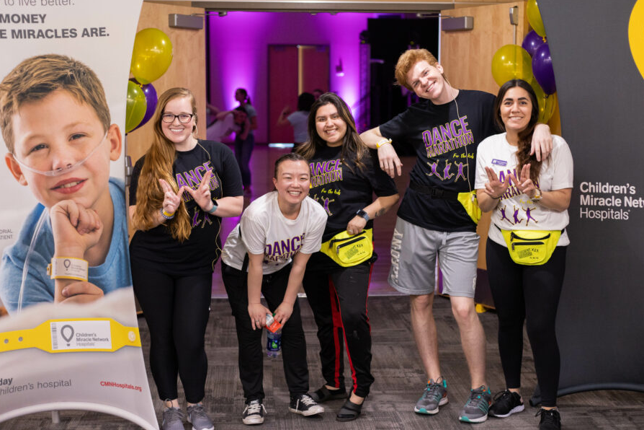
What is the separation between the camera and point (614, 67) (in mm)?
3119

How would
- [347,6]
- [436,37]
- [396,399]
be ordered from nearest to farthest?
1. [396,399]
2. [347,6]
3. [436,37]

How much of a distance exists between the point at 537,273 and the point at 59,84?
2037 mm

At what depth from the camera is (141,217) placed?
2.87 meters

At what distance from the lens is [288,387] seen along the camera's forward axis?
3400mm

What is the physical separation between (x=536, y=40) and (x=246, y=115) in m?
6.36

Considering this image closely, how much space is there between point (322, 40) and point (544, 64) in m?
14.9

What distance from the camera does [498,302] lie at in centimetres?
319

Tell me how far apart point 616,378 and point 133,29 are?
2.58 meters

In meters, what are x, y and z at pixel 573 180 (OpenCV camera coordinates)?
(1.06, -0.14, 3.07)

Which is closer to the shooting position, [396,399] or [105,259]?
[105,259]

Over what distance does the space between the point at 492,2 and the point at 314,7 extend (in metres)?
1.26

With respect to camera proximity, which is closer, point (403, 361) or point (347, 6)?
point (403, 361)

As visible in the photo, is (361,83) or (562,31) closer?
(562,31)

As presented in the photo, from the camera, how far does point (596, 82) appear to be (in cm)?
315

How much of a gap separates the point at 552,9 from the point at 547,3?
4cm

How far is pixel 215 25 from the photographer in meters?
18.3

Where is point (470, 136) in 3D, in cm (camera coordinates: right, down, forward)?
(64, -34, 316)

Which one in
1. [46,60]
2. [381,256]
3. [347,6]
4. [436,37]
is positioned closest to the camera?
[46,60]

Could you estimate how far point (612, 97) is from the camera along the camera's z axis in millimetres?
3134

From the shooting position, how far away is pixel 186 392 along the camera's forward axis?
313 cm

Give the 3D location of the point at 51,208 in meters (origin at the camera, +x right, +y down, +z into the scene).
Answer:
(-1.05, -0.02, 2.87)

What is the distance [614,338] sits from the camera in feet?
10.8
